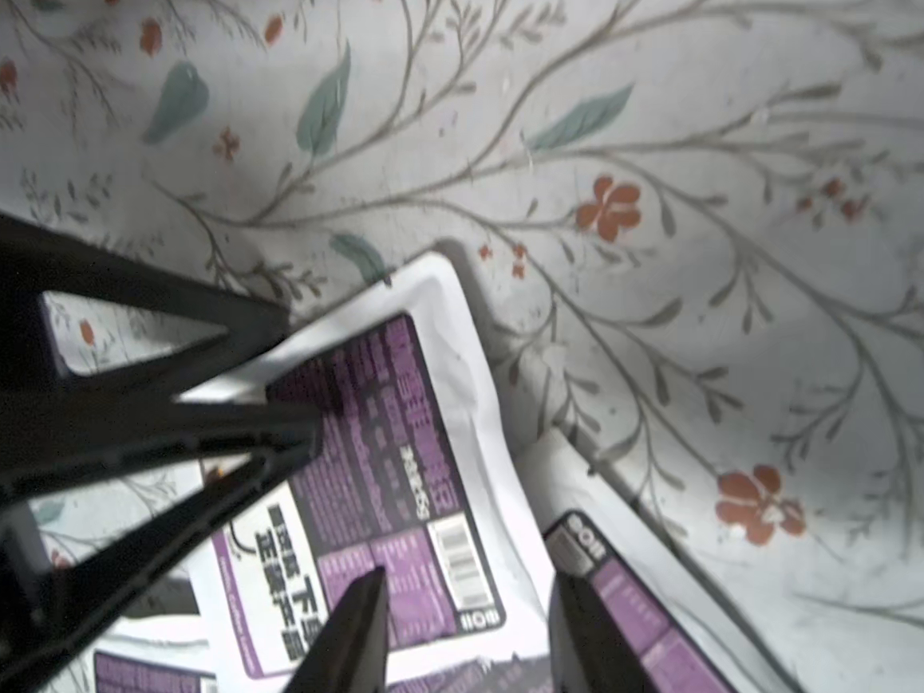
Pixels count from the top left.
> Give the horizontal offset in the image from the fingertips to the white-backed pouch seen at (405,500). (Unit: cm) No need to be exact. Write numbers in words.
two centimetres left
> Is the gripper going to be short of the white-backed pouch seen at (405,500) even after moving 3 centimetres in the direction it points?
yep
